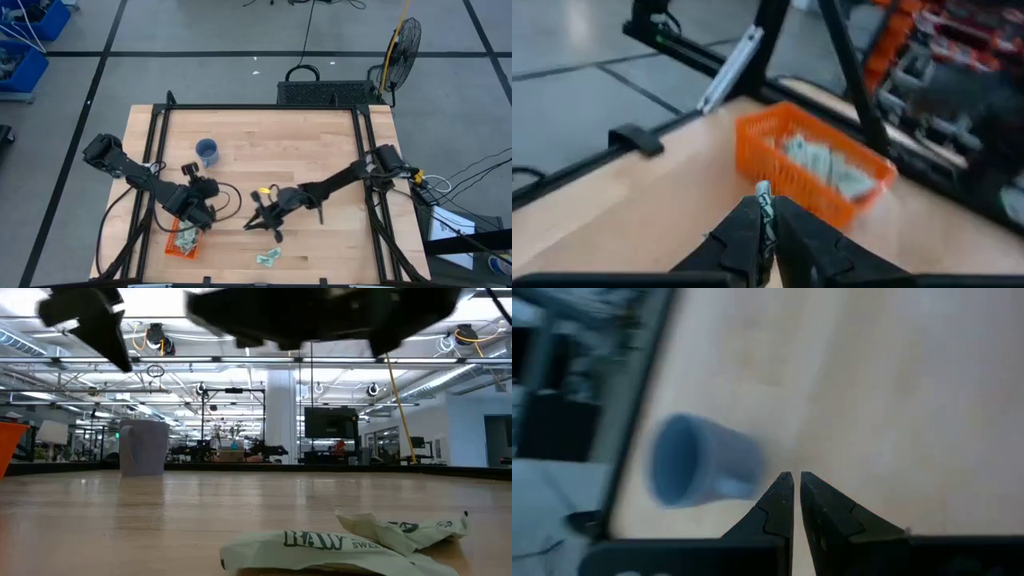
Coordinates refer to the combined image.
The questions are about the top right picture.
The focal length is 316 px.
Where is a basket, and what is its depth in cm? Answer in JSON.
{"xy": [810, 173], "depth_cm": 28.8}
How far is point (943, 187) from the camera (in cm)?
42.3
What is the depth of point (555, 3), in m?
3.109
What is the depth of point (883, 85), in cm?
204.6
